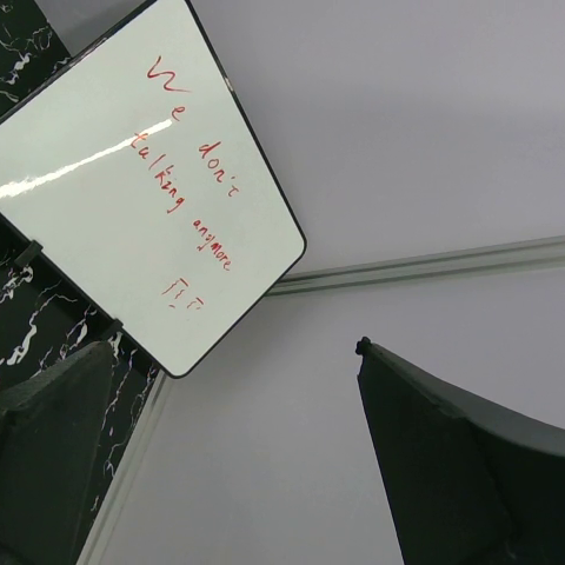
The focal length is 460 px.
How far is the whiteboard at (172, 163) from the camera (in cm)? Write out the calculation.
Actual size ≈ 29.2 cm
Endpoints: (63, 273), (236, 100)
Size in pixels = sqrt((236 - 63)^2 + (273 - 100)^2) = 245 px
Distance = focal length * actual size / size in pixels = 460 * 29.2 / 245 = 54.8 cm
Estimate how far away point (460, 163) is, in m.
0.583
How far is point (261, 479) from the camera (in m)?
0.586
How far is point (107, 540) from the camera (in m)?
0.583
